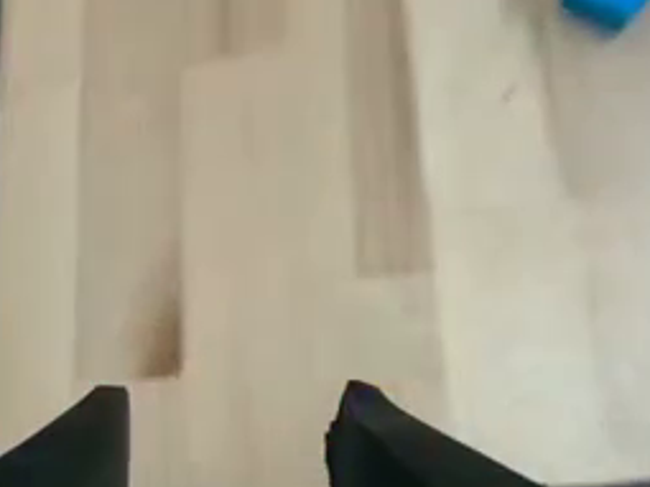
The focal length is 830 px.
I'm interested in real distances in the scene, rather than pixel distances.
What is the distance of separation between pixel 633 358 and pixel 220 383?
13.9 centimetres

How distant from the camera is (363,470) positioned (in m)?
0.093

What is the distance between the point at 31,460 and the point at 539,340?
0.240 m

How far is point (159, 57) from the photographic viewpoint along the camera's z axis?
0.353 m

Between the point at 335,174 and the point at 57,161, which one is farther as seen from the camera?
the point at 57,161

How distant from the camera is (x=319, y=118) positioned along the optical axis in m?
0.331

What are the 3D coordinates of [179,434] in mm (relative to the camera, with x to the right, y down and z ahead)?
(-55, 72, 304)

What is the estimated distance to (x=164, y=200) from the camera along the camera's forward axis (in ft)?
1.092

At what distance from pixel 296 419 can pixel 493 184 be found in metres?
0.109

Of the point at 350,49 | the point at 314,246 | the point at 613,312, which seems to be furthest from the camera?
the point at 350,49

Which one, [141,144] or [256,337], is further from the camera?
[141,144]

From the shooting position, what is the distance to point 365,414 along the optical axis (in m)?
0.097

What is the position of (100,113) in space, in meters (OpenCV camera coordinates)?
(-0.098, -0.057, 0.350)

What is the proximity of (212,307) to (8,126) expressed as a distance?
0.437ft

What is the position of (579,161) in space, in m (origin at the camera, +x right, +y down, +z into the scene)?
(0.085, -0.028, 0.309)

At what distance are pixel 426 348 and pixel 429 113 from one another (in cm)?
8.9

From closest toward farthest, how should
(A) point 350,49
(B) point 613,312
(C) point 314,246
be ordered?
(B) point 613,312
(C) point 314,246
(A) point 350,49

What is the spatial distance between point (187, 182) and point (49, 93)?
0.274ft

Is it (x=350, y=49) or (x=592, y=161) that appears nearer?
(x=592, y=161)

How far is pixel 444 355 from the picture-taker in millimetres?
297

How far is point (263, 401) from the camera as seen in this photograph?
0.302 m

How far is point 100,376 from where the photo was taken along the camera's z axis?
1.035ft

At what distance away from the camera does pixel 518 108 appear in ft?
1.045
